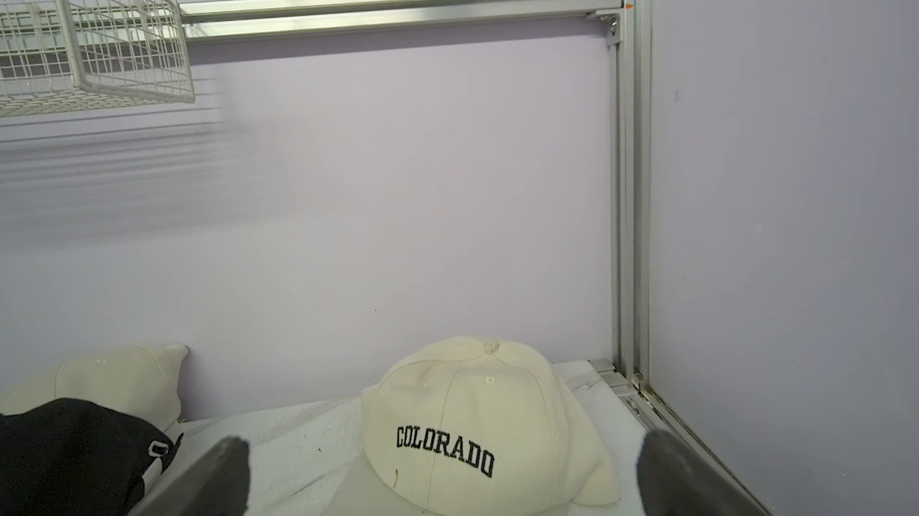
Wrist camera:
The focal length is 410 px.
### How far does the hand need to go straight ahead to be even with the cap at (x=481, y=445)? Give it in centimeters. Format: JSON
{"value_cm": 15}

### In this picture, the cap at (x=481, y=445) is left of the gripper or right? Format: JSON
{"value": "right"}

